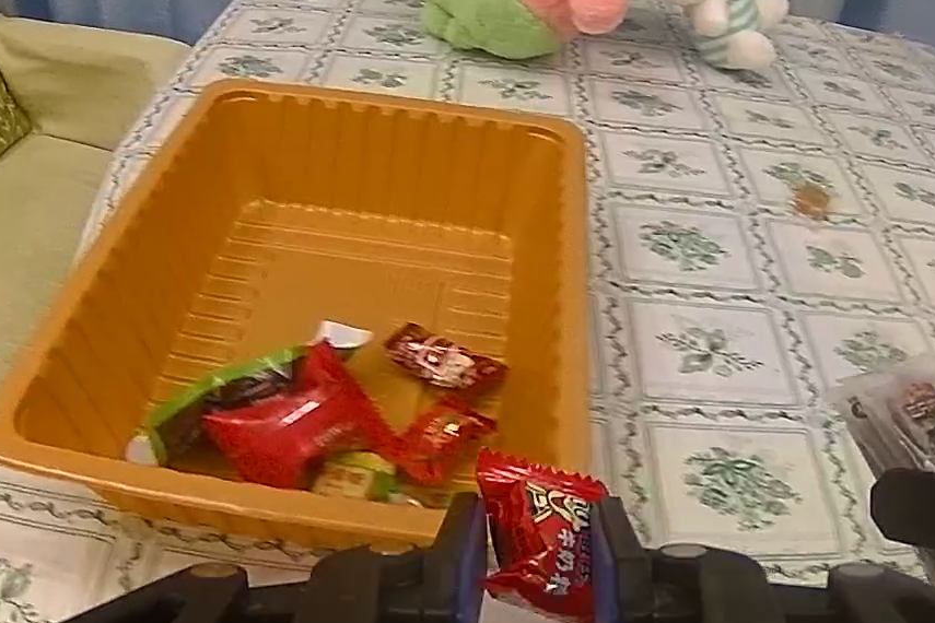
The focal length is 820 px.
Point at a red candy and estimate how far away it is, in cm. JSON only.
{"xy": [440, 435], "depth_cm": 33.1}
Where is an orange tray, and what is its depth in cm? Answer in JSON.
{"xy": [288, 208], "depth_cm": 45.8}
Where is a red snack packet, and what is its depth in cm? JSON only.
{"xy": [537, 509], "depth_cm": 15.3}
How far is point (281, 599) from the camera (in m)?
0.093
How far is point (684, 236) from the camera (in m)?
0.492
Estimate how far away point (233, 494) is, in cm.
24.2
